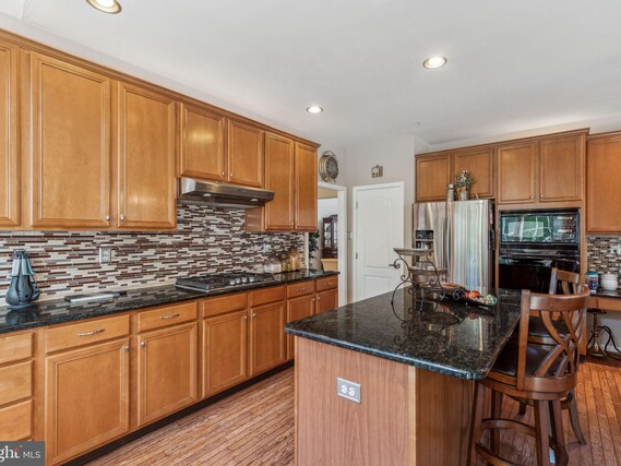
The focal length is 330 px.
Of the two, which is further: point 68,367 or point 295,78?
point 295,78

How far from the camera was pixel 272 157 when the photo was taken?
3443 mm

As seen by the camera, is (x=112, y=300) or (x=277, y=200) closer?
(x=112, y=300)

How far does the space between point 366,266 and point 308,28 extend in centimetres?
333

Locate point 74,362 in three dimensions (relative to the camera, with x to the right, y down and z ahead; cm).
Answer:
(-133, 73, 191)

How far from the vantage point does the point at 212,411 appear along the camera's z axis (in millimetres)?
2573

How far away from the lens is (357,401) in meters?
1.37

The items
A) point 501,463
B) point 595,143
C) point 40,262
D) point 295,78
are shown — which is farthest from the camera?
point 595,143

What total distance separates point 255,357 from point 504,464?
1971mm

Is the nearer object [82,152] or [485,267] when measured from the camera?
[82,152]

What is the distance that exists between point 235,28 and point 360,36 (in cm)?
82

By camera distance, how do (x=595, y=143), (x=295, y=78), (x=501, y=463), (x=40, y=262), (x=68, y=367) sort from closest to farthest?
(x=501, y=463) → (x=68, y=367) → (x=40, y=262) → (x=295, y=78) → (x=595, y=143)

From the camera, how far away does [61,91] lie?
206cm

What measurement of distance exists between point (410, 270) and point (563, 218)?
2.52 metres

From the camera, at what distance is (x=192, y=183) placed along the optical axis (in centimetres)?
259

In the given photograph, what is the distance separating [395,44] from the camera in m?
2.28

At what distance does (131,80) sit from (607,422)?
4176mm

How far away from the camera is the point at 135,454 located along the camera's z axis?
208cm

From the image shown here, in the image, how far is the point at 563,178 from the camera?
3472 mm

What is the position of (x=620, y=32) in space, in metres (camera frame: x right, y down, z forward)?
(2.00, -1.30, 2.09)

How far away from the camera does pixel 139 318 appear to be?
85.6 inches

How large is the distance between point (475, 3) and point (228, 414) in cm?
318

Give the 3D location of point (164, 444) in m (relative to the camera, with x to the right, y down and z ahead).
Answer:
(-0.95, 1.37, 2.18)
